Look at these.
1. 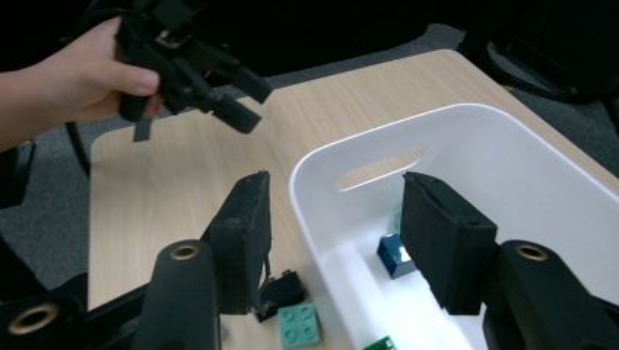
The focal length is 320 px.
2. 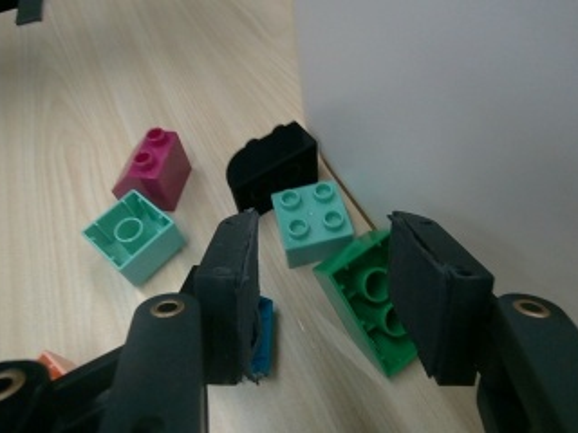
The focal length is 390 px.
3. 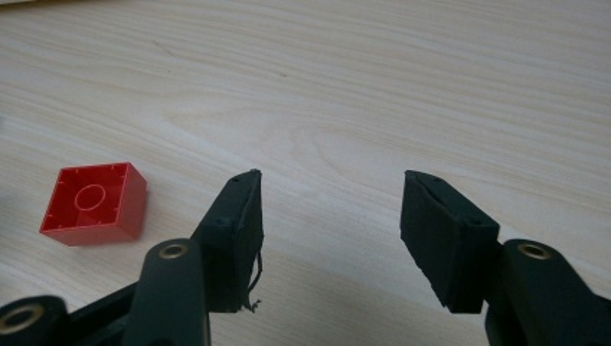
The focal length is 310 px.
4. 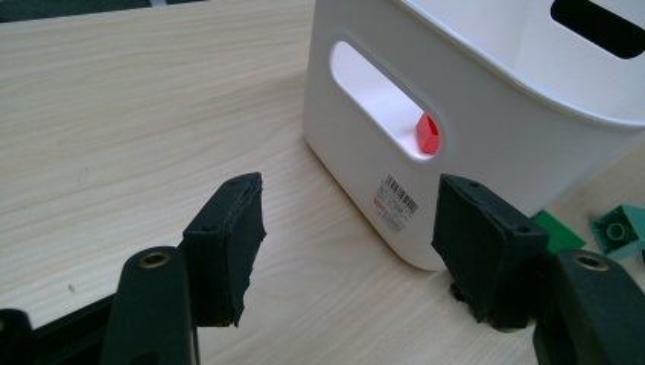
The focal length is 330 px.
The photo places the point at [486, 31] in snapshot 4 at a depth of 33.0 cm.
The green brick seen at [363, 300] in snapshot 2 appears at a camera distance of 15.3 cm.
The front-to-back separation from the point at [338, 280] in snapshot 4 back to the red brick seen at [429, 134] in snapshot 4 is 6.1 cm.
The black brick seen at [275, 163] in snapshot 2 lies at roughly 18.3 cm from the camera.
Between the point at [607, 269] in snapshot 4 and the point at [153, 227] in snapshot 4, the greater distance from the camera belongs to the point at [153, 227] in snapshot 4.
